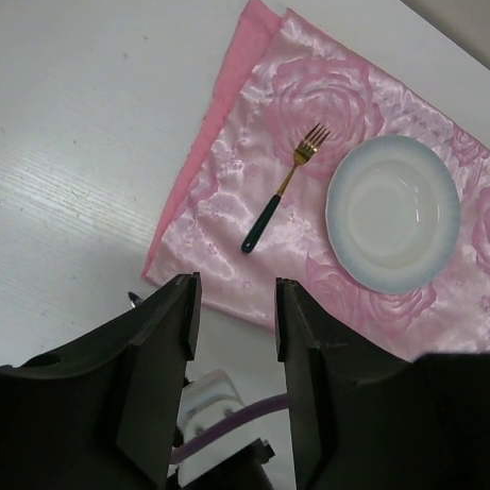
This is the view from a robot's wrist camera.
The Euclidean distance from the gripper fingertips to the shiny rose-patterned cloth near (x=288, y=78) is 440 millimetres.
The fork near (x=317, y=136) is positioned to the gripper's right.
